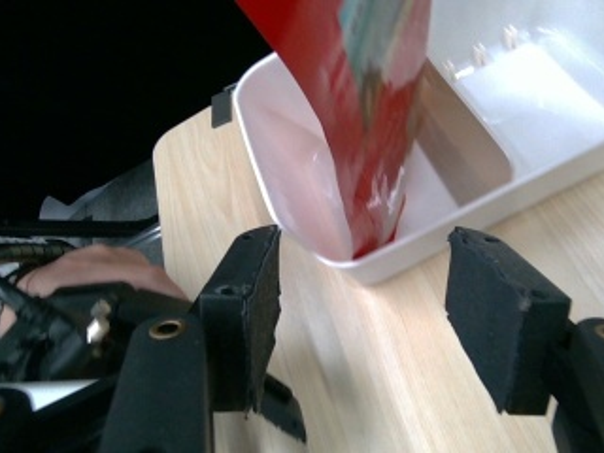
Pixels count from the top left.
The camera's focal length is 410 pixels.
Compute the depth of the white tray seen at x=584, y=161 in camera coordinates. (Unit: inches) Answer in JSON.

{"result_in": 8.1}

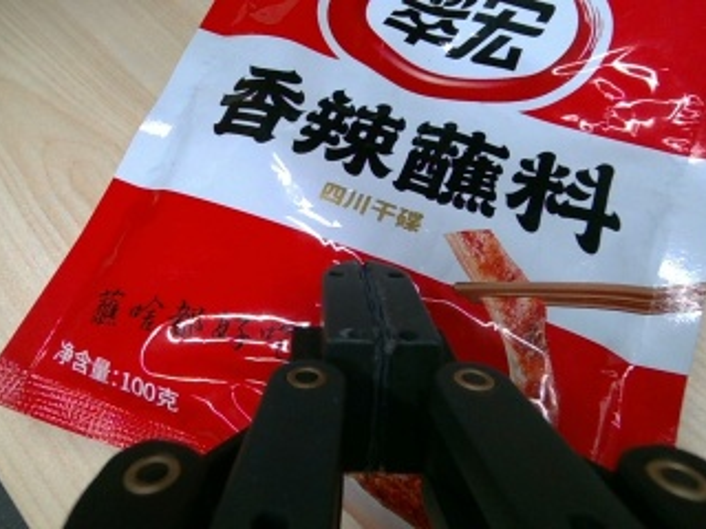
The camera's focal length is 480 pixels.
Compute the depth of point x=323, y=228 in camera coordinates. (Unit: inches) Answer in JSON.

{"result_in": 4.7}

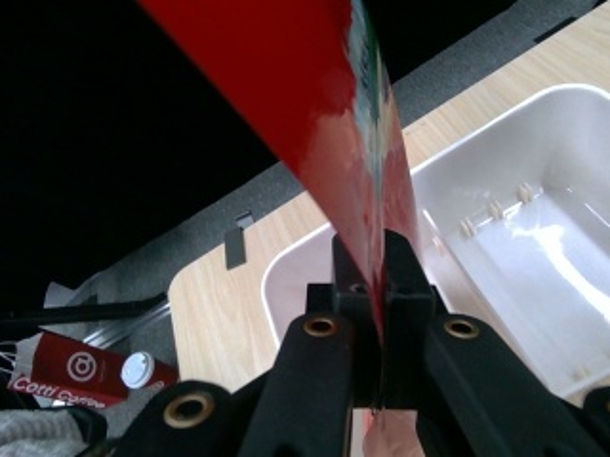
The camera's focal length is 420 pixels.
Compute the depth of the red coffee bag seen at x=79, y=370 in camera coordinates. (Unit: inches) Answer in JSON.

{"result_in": 44.5}

